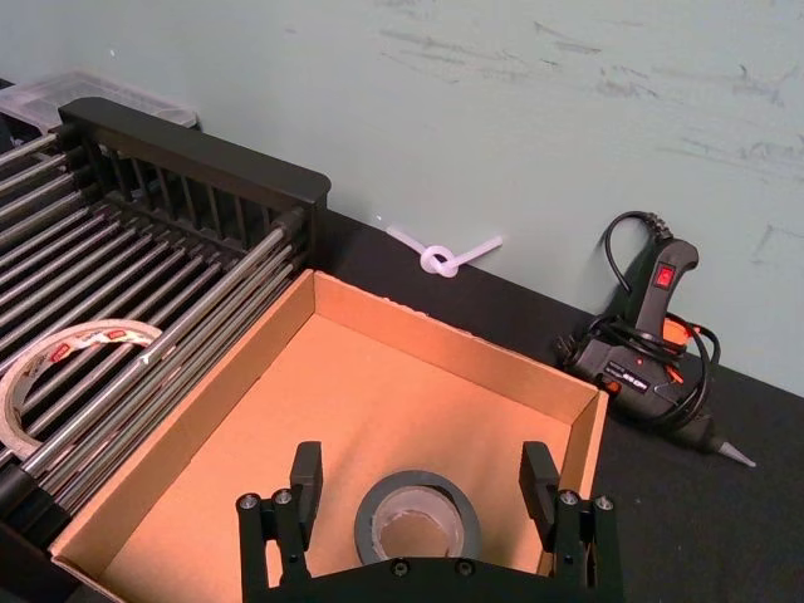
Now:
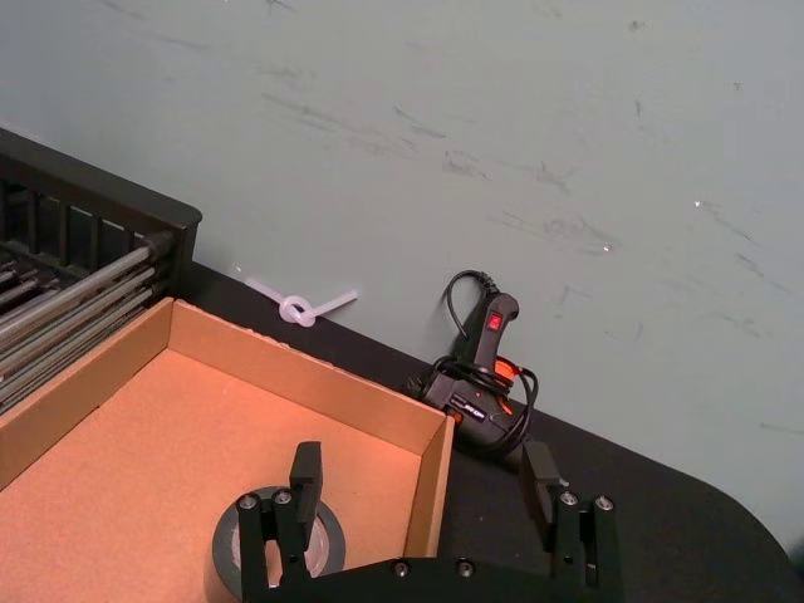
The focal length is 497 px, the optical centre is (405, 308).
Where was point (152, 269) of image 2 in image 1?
[289, 246]
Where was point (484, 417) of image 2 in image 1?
[646, 388]
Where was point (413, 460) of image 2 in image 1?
[563, 429]
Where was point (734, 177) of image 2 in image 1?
out of view
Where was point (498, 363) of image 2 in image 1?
[667, 323]
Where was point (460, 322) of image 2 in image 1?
[620, 272]
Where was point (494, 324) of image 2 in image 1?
[663, 280]
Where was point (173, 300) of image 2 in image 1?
[313, 272]
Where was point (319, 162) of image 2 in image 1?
[450, 100]
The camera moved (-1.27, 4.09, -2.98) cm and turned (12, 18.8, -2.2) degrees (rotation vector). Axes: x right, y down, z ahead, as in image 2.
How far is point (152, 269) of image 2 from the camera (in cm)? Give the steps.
In image 1: (289, 246)
Lens distortion: small
With the camera's turn undone = (289, 246) rotated by (-12, -18.8, 2.2) degrees = (97, 342)
Shift in y = 342 - 269 = 73 px
Pixels from centre = 342 - 308 = 34 px
Depth = (focal length · move down - pixels from centre · move ahead) / shift = (497 · 4.09 - 34 · (-2.98)) / 73 = (2032.73 - (-101.32)) / 73 = 2134.05 / 73 = 29.2 cm
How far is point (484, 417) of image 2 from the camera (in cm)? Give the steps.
In image 1: (646, 388)
Lens distortion: small
With the camera's turn undone = (646, 388) rotated by (-12, -18.8, 2.2) degrees = (469, 494)
Shift in y = 494 - 417 = 77 px
Pixels from centre = 494 - 308 = 186 px
Depth = (focal length · move down - pixels from centre · move ahead) / shift = (497 · 4.09 - 186 · (-2.98)) / 77 = (2032.73 - (-554.28)) / 77 = 2587.01 / 77 = 33.6 cm
